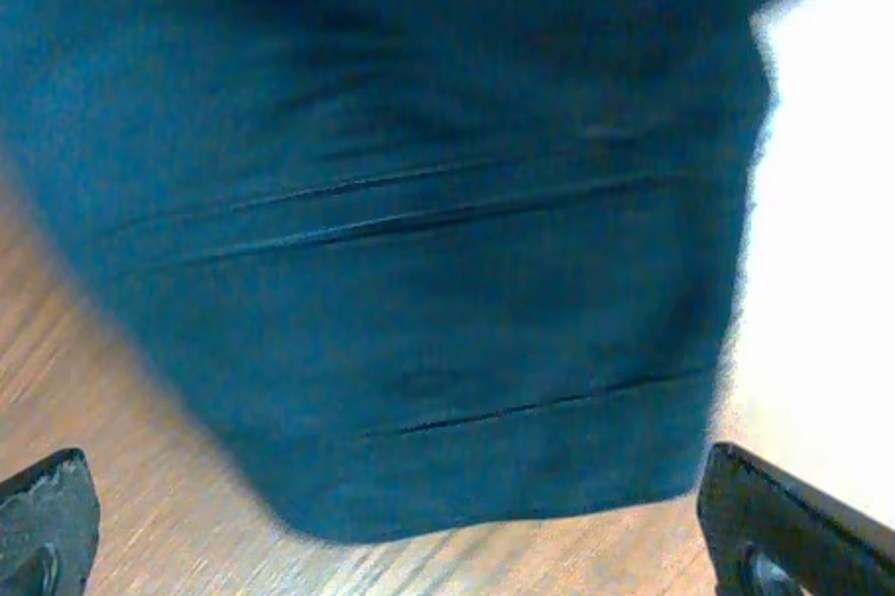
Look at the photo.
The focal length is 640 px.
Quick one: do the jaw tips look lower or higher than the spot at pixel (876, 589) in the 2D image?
In the 2D image, the jaw tips appear higher than the spot at pixel (876, 589).
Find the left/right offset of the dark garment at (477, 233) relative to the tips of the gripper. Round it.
Probably 2 cm to the right.
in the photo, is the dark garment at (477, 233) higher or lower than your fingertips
The dark garment at (477, 233) is higher in the photo.
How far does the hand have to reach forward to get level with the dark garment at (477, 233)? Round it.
Looks like 10 cm.
